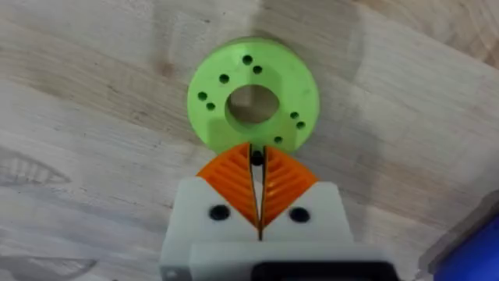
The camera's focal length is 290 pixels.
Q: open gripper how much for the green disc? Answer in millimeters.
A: 84 millimetres
